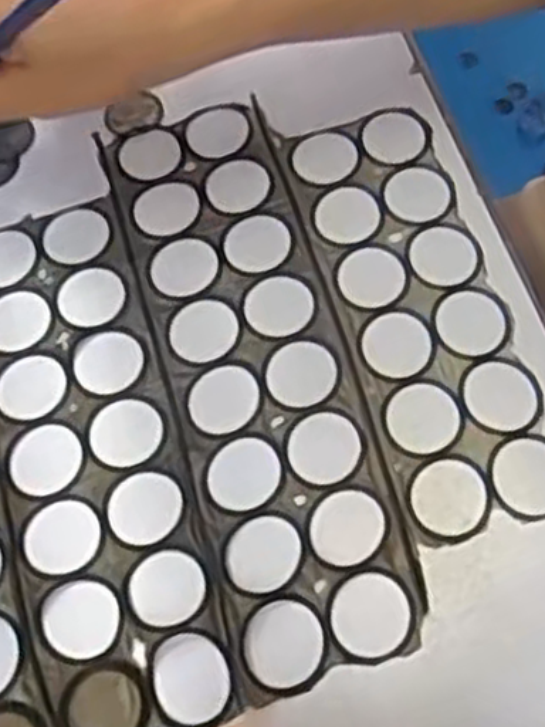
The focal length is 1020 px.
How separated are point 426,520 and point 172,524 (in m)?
0.097

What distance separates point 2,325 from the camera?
44.4 cm

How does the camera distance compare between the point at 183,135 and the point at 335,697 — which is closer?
the point at 335,697

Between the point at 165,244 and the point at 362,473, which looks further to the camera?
the point at 165,244

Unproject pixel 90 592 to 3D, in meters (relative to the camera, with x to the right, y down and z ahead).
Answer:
(-0.067, 0.084, 0.393)

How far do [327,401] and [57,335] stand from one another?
11.9cm

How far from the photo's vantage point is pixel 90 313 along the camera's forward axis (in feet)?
1.448

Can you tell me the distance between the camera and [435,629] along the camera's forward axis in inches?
14.70

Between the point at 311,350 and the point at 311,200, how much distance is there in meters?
0.073

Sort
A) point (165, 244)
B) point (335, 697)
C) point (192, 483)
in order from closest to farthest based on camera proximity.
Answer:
point (335, 697), point (192, 483), point (165, 244)

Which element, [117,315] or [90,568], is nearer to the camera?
[90,568]

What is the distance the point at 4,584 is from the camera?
39.5cm

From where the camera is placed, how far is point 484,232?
43.3 cm

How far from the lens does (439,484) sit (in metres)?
0.394

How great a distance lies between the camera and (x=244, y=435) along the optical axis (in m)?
0.412

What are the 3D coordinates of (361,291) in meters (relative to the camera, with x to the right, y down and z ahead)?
(0.038, -0.031, 0.432)

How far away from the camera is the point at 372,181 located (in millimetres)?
451

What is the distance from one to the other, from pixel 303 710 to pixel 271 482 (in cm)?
8.3

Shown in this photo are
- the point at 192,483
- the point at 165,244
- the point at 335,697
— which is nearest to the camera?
the point at 335,697

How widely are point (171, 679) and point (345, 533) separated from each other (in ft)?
0.265

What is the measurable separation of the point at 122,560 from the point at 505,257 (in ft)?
0.651

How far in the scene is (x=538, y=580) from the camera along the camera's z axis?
0.375 meters

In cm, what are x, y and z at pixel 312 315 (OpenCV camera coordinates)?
(1.7, -2.0, 42.9)
